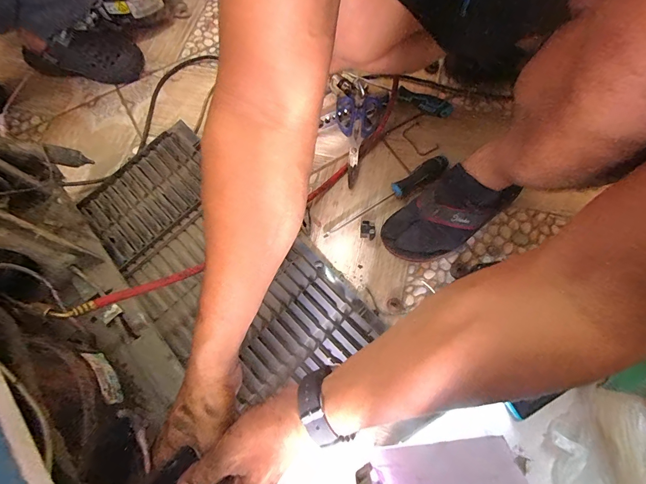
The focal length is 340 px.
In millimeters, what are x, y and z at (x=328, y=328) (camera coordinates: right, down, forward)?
(10, 132, 521)

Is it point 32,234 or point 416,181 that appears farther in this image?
point 416,181

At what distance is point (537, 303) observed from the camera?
222 mm

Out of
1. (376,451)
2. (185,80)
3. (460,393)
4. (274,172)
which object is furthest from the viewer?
(185,80)

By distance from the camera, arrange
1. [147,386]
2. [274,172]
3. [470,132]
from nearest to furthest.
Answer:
[274,172]
[147,386]
[470,132]

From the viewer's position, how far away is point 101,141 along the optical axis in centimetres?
68.1

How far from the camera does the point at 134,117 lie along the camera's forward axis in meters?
0.693

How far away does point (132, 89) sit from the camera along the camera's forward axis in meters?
0.723

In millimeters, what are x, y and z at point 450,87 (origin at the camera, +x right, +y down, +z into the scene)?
(261, -314, 675)

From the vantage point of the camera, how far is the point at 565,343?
0.690ft

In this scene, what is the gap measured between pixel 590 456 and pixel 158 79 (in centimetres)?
92.6

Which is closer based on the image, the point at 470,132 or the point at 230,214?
the point at 230,214

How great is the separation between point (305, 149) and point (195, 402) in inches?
10.00

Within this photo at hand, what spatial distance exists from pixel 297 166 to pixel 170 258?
1.199 ft

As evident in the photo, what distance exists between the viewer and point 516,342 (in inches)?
8.73

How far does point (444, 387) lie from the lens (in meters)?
0.243

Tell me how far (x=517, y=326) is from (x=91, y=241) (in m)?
0.546

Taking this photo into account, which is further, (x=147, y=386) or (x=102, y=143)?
(x=102, y=143)

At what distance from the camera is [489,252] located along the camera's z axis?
560 millimetres

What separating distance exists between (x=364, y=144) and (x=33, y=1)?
58.7cm

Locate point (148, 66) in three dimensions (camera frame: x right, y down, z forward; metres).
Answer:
(-0.379, -0.384, 0.743)

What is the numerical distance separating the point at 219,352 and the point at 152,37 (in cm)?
75.9

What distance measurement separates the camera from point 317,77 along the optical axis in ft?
0.895
